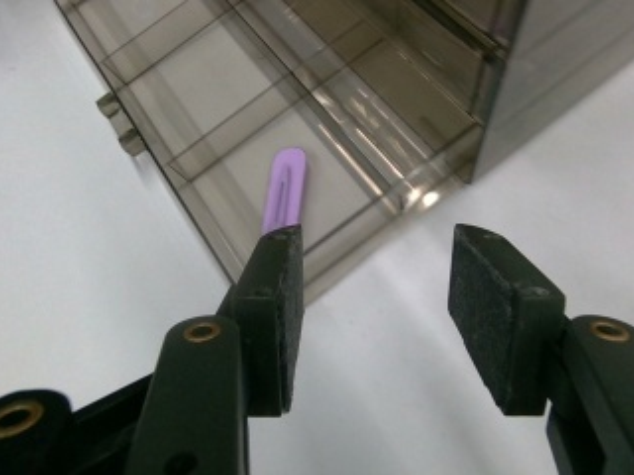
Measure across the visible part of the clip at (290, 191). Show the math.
Real size ≈ 1.6 cm
Endpoints: (268, 188), (304, 193)
Apparent size = √((304 - 268)² + (193 - 188)²) = 36 px
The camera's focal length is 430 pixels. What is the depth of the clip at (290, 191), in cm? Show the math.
Depth = focal length · real size / apparent size = 430 · 1.6 / 36 = 19.1 cm
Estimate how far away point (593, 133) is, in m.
0.171
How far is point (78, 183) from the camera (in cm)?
20.2
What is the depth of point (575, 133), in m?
0.172
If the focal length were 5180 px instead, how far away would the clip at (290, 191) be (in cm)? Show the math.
Depth = focal length · real size / apparent size = 5180 · 1.6 / 36 = 230.2 cm
